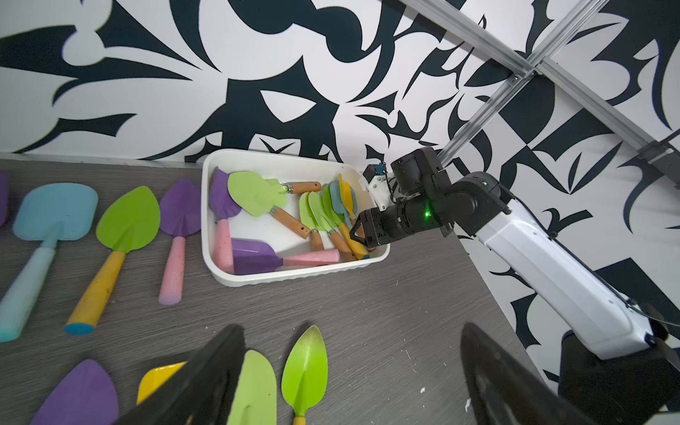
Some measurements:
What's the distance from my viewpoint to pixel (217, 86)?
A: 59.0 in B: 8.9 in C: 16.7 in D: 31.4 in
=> C
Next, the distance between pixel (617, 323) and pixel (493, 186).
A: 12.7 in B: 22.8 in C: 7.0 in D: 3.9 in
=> C
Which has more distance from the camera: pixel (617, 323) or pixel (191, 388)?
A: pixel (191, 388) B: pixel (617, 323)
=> B
